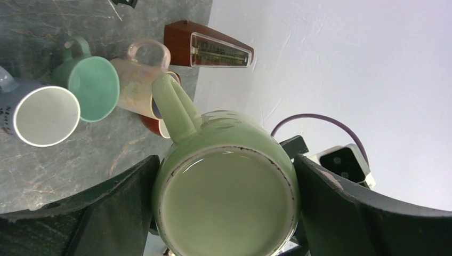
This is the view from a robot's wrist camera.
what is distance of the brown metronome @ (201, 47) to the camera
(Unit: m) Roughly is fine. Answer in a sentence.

The camera is separated from the brown metronome @ (201, 47) by 0.53 meters.

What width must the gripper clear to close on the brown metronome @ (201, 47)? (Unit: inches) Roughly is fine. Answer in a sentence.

The width of the brown metronome @ (201, 47) is 4 inches.

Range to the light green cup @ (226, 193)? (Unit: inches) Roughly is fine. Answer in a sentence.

In this image, the depth of the light green cup @ (226, 193) is roughly 4 inches.

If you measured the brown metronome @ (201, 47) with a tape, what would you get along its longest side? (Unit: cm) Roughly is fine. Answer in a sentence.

Judging from the image, the brown metronome @ (201, 47) is about 19 centimeters long.

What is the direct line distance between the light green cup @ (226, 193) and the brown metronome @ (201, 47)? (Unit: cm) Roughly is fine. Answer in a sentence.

The vector from the light green cup @ (226, 193) to the brown metronome @ (201, 47) has a length of 47 centimeters.

